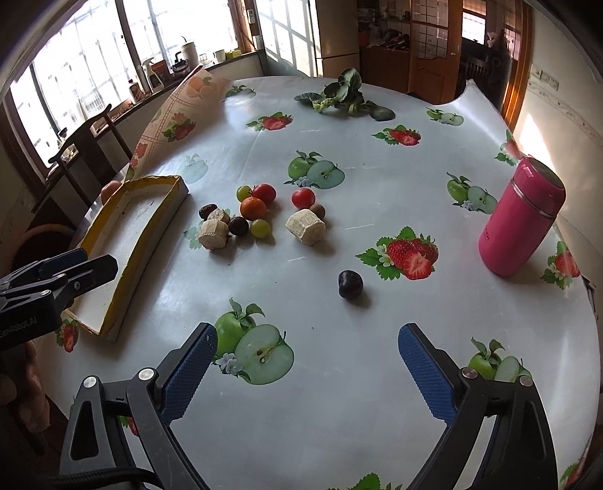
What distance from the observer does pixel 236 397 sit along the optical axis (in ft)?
0.587

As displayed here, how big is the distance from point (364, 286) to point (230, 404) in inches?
6.95

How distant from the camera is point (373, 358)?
0.188m

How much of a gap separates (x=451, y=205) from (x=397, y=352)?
0.223 meters

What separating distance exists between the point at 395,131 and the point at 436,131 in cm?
9.9

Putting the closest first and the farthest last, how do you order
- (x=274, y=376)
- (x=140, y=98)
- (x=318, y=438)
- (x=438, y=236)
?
1. (x=318, y=438)
2. (x=274, y=376)
3. (x=438, y=236)
4. (x=140, y=98)

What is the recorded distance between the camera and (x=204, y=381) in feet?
0.621

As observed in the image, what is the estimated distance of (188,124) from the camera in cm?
46.0

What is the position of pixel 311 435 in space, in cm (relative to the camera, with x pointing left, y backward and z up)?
(-0.3, -15.4, -14.8)

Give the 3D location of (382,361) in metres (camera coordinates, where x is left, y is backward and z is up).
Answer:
(-0.066, -0.185, -0.091)

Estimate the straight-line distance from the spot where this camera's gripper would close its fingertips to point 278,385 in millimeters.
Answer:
98

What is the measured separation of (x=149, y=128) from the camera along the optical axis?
40.6 centimetres

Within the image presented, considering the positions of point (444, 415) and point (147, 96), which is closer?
point (444, 415)

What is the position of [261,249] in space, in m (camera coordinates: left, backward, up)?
(0.056, -0.281, 0.012)

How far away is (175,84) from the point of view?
95.9cm

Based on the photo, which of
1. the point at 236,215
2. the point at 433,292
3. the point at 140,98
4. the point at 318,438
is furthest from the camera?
the point at 140,98

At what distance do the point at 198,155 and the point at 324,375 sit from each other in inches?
18.17

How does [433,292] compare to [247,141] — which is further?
[247,141]

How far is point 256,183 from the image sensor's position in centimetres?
35.3

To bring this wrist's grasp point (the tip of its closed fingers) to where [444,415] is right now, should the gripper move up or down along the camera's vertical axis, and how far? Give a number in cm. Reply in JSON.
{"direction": "down", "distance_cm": 2.0}

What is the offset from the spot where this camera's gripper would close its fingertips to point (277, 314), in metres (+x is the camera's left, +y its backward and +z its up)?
(0.031, -0.098, -0.019)

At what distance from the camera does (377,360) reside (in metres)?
0.186

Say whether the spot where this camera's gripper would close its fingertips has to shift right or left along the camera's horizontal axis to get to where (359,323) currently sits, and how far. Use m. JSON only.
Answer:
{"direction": "right", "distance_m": 0.047}

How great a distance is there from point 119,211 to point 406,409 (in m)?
0.578

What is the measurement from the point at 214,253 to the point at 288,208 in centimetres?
11.8

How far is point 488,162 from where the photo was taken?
0.310 metres

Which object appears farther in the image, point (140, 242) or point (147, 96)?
point (147, 96)
